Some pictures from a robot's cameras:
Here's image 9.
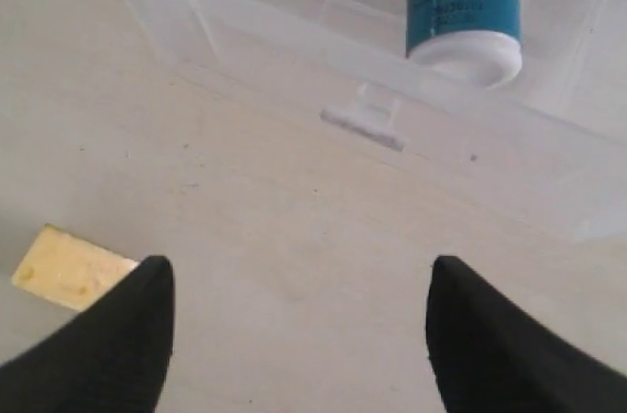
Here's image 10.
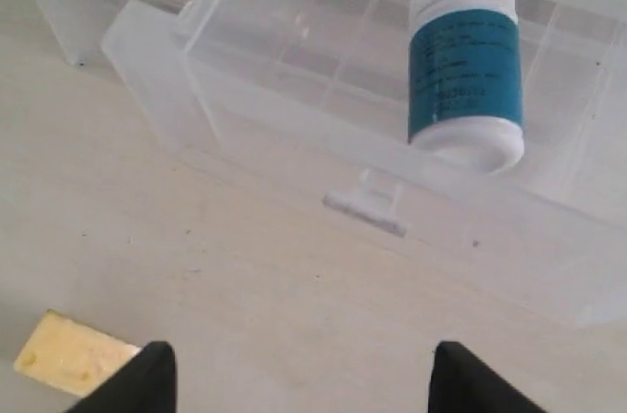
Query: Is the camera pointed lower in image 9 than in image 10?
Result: Yes
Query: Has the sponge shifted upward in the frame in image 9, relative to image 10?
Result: Yes
